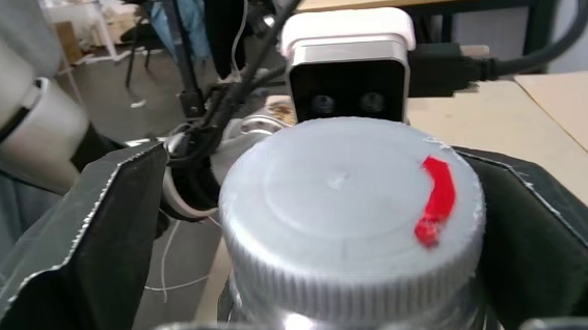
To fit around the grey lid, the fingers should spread 45 millimeters.
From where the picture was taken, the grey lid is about 72 millimeters away.
